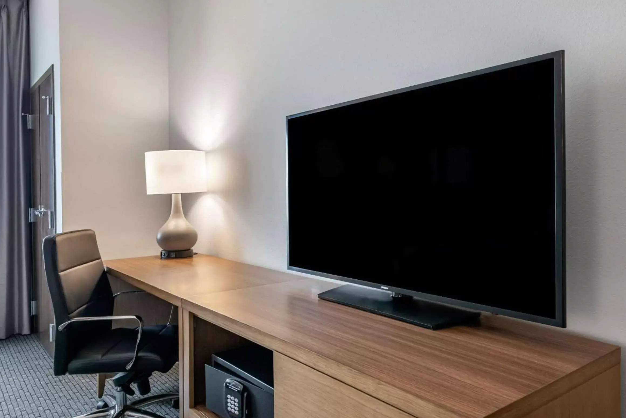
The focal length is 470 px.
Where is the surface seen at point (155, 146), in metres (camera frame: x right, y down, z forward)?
(-1.09, -0.43, 3.22)

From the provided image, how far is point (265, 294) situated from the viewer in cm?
174

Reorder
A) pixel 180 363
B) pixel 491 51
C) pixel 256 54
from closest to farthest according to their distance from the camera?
pixel 491 51, pixel 180 363, pixel 256 54

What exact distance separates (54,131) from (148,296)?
4.05ft

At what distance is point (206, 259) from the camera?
107 inches

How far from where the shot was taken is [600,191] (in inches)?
46.5

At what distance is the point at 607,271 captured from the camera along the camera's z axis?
118cm

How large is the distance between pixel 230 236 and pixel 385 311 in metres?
1.46

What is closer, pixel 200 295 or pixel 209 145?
pixel 200 295

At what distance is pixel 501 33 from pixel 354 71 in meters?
0.62

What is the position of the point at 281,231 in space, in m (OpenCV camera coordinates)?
(-0.15, 0.11, 2.27)

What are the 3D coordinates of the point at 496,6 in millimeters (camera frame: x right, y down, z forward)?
(538, -595, 1383)

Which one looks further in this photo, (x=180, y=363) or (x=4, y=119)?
(x=4, y=119)

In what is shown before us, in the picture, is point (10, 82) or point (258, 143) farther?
point (10, 82)

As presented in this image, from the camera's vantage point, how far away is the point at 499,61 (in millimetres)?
1382

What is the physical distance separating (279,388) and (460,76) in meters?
0.94

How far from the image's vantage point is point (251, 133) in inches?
97.0

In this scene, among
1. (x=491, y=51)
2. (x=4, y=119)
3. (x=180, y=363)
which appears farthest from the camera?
(x=4, y=119)

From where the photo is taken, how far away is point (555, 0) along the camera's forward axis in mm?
1250

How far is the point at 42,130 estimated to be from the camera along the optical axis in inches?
128

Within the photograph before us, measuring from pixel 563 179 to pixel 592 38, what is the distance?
16.3 inches

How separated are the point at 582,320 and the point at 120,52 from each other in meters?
2.99

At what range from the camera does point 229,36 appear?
2621 mm
